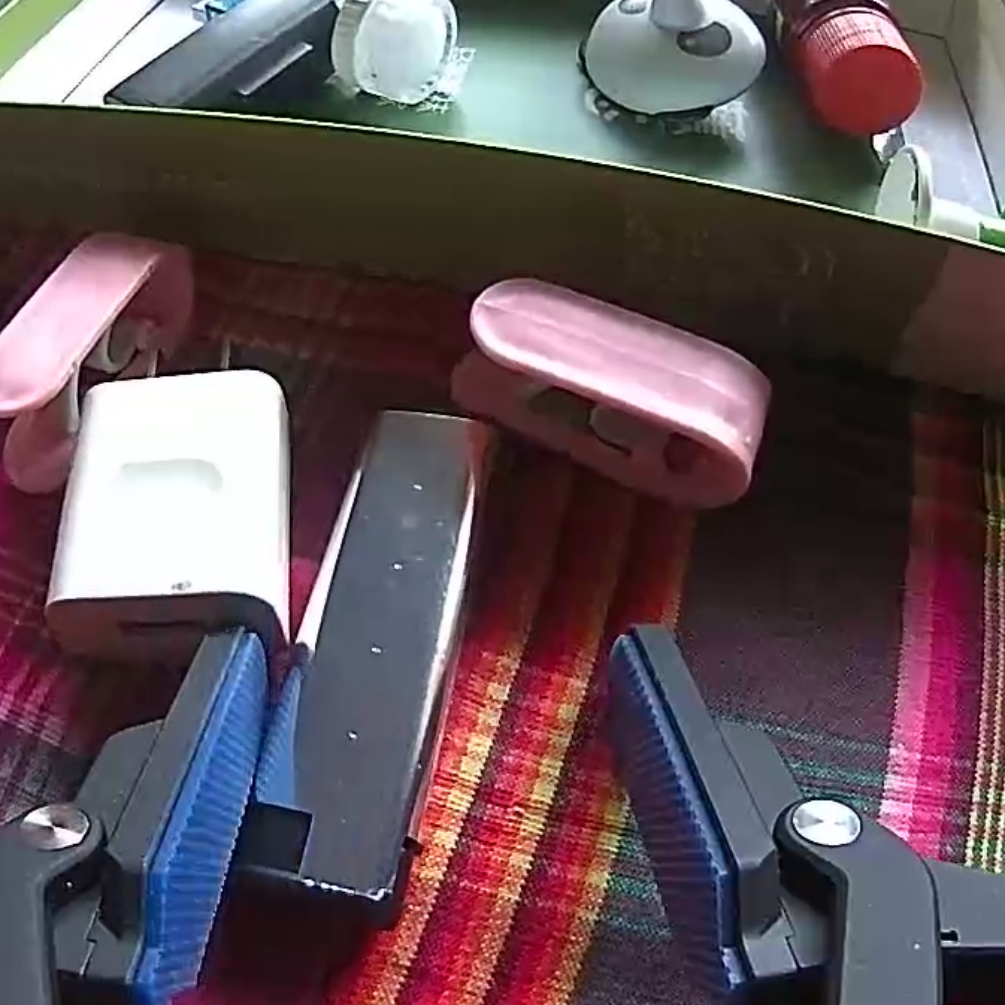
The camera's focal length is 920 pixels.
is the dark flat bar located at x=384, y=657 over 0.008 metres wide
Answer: Yes
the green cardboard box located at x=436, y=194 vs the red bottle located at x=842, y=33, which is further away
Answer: red bottle
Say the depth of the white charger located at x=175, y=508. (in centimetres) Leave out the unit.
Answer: 12.2
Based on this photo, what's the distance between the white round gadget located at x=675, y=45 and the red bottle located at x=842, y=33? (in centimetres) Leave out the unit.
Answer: 3.9
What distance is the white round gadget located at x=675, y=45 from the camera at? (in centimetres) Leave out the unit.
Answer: 19.3
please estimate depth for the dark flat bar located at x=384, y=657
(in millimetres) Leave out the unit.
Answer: 117
